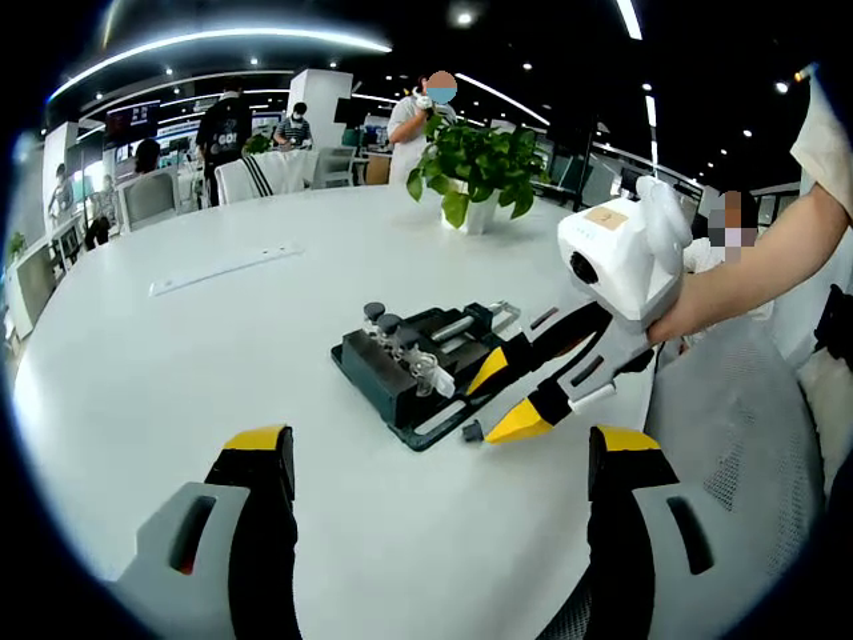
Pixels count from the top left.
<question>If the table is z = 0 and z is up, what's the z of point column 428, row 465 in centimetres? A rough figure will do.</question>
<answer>Its height is 0cm.</answer>
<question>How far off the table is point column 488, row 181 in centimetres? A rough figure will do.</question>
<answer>Its height is 15cm.</answer>
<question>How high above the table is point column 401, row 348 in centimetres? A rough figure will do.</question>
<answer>Its height is 5cm.</answer>
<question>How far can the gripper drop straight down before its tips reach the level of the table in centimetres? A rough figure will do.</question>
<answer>The drop is 9cm.</answer>
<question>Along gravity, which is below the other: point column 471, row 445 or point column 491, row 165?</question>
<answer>Point column 471, row 445 is lower.</answer>
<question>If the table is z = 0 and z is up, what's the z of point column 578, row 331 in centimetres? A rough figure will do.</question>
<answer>Its height is 9cm.</answer>
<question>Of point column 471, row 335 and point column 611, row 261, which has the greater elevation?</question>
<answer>It's point column 611, row 261.</answer>
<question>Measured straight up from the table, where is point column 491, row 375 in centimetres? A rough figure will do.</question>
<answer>It's 5cm up.</answer>
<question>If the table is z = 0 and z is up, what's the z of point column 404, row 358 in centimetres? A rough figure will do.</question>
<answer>It's 5cm up.</answer>
